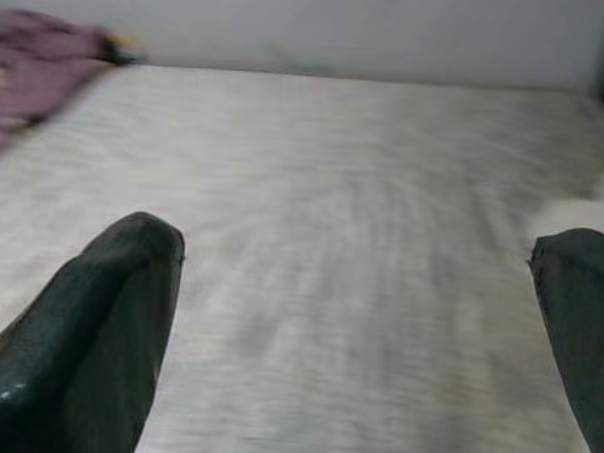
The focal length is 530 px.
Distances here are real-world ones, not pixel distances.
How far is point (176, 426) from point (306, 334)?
7.09 inches

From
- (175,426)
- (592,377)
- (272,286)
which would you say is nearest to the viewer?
(592,377)

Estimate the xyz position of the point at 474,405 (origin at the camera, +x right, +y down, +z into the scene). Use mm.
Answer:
(181, 187, 554)

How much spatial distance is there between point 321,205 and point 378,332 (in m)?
0.297

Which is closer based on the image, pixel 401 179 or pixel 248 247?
pixel 248 247

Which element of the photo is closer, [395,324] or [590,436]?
[590,436]

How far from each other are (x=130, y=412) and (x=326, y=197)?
82.7 centimetres

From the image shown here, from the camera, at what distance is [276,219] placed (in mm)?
844

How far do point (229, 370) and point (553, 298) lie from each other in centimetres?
53.3

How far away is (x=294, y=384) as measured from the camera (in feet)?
1.890

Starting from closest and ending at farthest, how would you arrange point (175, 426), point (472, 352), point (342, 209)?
point (175, 426) → point (472, 352) → point (342, 209)

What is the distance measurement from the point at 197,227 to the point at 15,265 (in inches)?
10.13

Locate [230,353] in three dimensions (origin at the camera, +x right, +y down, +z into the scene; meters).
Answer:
(-0.081, 0.145, 0.612)

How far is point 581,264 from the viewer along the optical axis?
0.084 m

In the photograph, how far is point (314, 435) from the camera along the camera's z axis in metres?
0.524

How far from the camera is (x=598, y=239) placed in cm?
8.8

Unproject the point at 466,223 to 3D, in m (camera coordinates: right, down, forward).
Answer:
(0.261, -0.004, 0.835)

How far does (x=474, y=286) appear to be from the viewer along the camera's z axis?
2.331 ft

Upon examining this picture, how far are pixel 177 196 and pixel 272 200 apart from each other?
161 millimetres

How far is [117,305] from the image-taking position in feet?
0.235

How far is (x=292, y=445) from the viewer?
0.515 metres

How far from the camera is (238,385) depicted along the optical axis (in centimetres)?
57.5

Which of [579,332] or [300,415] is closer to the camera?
[579,332]
